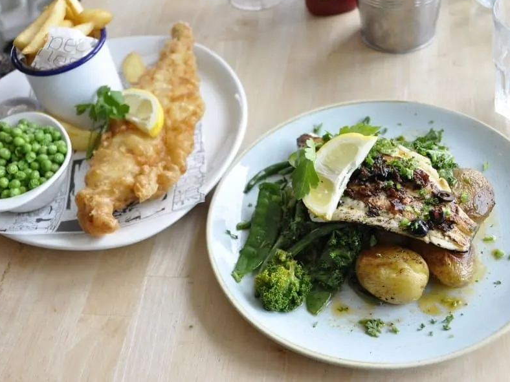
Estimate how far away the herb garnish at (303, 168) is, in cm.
58.6
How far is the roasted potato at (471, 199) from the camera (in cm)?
59.5
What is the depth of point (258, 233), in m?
0.627
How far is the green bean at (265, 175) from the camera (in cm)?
67.0
